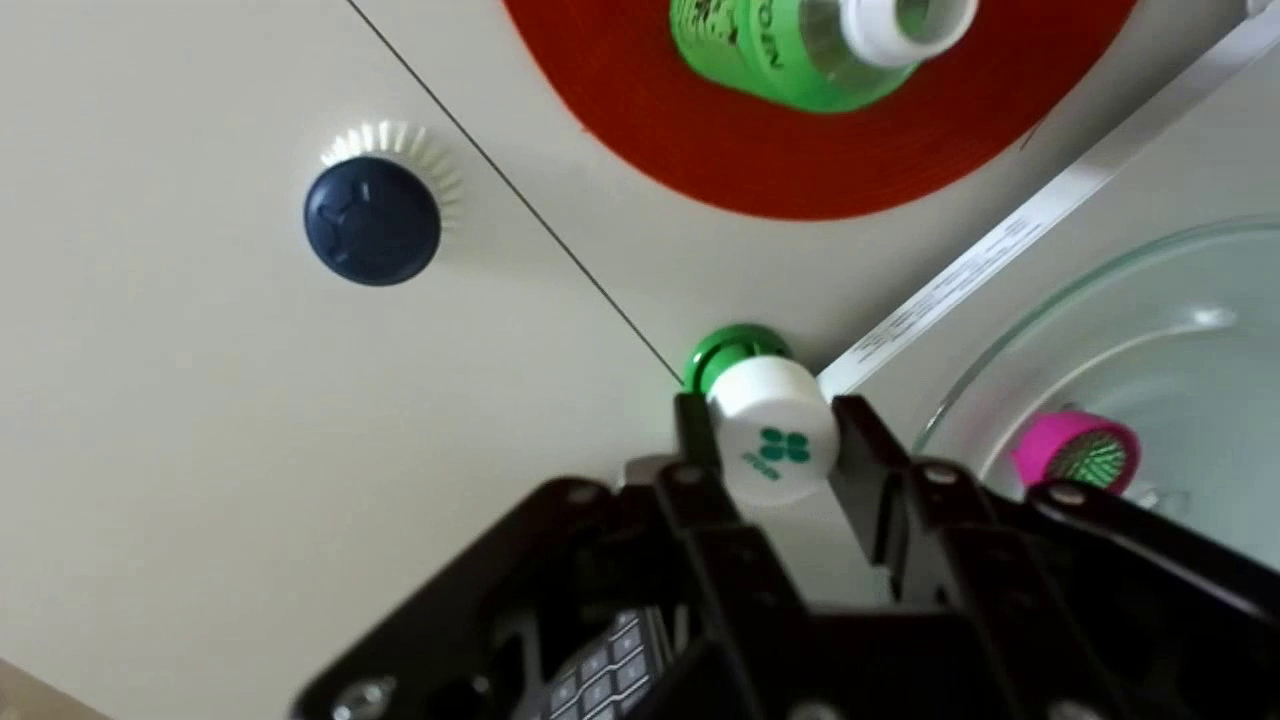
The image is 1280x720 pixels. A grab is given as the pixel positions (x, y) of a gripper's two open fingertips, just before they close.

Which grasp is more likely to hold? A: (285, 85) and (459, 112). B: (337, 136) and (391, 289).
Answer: B

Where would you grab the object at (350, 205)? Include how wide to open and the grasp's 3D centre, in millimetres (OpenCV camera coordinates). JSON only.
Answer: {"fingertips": [[302, 156], [453, 264]], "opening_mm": 81, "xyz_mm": [-123, -71, 346]}

